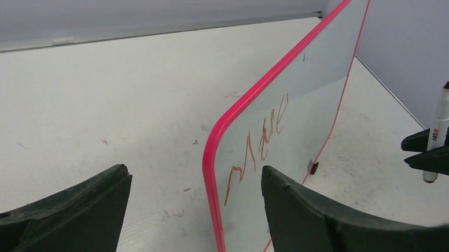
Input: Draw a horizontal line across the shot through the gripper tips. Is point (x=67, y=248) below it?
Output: Yes.
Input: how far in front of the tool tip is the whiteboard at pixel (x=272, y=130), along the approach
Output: 2.5 in.
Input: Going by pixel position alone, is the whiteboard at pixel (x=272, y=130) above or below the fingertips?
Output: Above.
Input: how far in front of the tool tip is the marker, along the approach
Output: 2.0 in.
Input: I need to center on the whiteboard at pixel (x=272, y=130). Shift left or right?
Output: Right.
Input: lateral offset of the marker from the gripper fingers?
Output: 7.4 in to the right.
